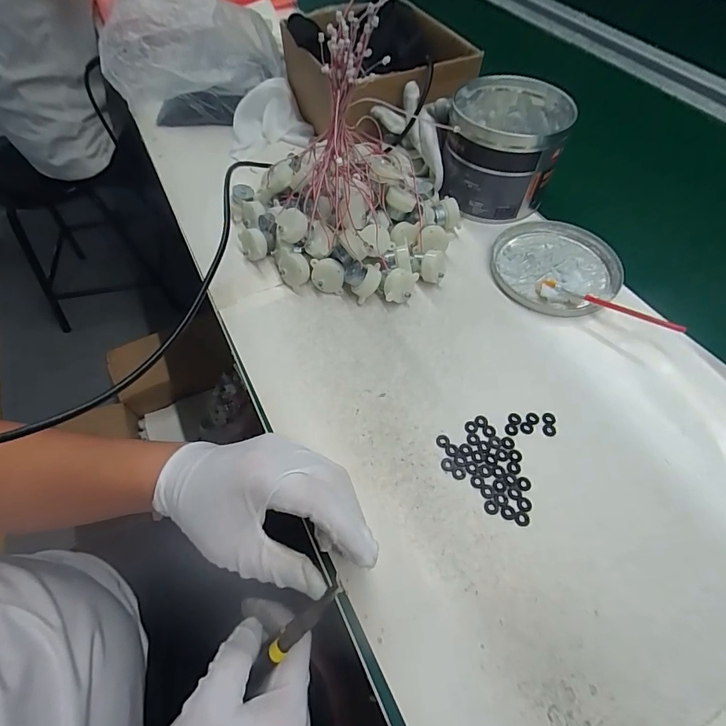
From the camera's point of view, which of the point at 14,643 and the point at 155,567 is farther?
the point at 155,567

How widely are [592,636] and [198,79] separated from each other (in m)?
0.708

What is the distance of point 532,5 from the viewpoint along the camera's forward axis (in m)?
0.864

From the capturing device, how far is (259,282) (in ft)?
1.383

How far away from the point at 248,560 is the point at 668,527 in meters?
0.297

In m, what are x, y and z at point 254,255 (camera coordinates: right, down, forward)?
(-0.115, -0.114, 0.425)

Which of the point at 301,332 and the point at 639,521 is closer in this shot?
the point at 639,521

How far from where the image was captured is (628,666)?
24.5cm

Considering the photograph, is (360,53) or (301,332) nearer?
(360,53)

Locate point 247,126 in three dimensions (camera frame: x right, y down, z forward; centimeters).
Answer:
(-16.0, -32.9, 55.8)

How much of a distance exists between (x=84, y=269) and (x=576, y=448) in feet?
5.008

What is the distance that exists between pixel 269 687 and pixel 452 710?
0.111 meters

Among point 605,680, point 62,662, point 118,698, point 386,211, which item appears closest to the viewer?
point 605,680

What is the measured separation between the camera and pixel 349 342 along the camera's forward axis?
379mm

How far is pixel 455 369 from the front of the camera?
359mm

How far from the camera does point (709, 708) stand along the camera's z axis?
0.766 ft

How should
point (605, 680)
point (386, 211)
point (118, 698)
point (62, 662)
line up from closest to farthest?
point (605, 680), point (62, 662), point (118, 698), point (386, 211)

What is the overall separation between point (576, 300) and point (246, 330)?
322 millimetres

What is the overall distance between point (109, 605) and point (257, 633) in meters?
0.169

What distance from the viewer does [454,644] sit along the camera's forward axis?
251mm

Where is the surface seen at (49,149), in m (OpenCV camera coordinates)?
(-0.678, -0.462, 0.870)

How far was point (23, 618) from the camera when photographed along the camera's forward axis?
0.281 metres

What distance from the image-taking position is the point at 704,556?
0.923 ft
